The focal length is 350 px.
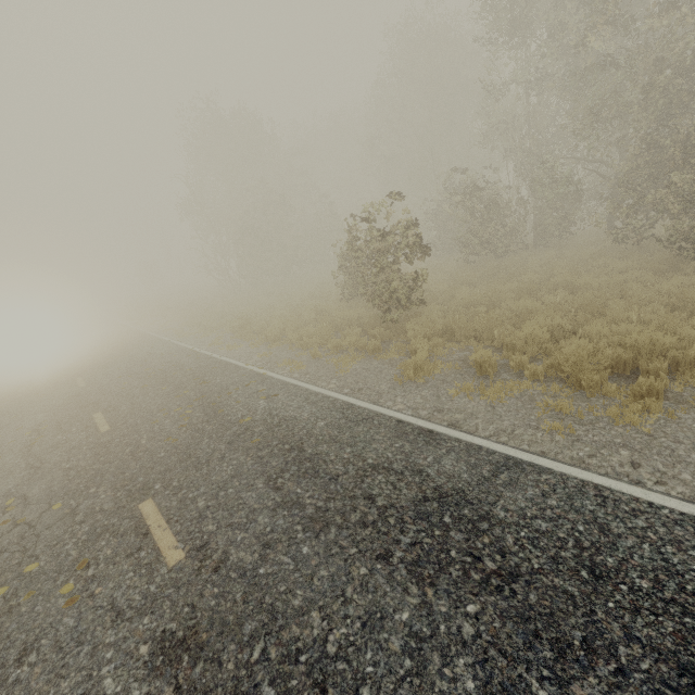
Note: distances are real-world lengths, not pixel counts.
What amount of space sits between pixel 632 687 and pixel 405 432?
3.39 meters

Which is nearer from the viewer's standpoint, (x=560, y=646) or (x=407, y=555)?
(x=560, y=646)

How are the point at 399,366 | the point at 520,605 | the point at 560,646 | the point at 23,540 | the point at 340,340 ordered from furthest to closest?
the point at 340,340 → the point at 399,366 → the point at 23,540 → the point at 520,605 → the point at 560,646

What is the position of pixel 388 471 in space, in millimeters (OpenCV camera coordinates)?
(530, 1619, 4523)

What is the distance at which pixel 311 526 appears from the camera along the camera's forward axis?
3885mm

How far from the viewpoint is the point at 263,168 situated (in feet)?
102

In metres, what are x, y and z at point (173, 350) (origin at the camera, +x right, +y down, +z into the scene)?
(-6.85, 0.11, 13.65)

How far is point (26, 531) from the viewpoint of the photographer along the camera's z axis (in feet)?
15.8

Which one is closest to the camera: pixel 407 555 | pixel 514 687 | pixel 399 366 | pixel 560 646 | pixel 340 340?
pixel 514 687

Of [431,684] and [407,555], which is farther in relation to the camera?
[407,555]

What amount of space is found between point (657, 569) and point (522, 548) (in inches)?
38.4

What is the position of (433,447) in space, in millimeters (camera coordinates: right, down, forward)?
(1205, 1402, 4852)

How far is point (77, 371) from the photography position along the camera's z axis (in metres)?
13.1

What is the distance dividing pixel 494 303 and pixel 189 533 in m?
10.2

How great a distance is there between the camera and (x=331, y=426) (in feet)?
19.3

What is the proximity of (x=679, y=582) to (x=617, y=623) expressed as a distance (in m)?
0.67

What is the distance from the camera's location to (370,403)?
21.4 ft

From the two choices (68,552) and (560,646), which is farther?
(68,552)

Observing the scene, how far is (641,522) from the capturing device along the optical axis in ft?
10.6

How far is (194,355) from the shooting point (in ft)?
40.1

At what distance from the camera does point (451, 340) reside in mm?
9531

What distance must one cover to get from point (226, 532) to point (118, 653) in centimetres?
128

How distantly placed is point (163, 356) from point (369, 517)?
11548mm
